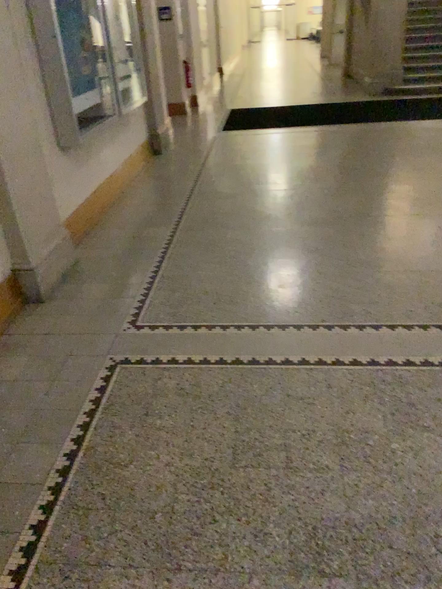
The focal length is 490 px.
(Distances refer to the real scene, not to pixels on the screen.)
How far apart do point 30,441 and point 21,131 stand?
6.18ft

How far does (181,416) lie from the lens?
2.10 m

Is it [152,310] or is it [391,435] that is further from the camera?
[152,310]

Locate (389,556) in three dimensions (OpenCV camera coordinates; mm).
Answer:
(519, 826, 1497)

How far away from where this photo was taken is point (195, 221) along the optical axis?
13.6 feet

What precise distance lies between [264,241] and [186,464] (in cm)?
215

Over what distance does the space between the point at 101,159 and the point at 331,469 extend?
3.80 meters

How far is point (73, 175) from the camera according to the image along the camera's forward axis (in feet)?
13.6

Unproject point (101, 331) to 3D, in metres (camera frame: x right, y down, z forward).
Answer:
(-0.66, 0.24, 2.72)

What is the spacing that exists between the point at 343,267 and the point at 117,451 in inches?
77.4

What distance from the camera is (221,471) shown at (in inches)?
71.6

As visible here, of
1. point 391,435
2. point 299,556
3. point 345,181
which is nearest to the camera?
point 299,556

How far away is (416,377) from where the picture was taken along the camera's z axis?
221 cm

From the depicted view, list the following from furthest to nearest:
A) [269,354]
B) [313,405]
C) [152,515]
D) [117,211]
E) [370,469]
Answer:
[117,211], [269,354], [313,405], [370,469], [152,515]

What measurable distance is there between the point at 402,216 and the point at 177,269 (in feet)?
6.40

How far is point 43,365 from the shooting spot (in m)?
2.47

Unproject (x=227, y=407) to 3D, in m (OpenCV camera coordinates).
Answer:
(0.03, 0.52, 2.13)

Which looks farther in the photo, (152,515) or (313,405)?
(313,405)

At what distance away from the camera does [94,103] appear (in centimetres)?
437

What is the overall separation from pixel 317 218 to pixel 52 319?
2.26 meters

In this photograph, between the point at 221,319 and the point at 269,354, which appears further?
the point at 221,319

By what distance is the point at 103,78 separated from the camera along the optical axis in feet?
14.8

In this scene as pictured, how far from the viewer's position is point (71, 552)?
158 centimetres
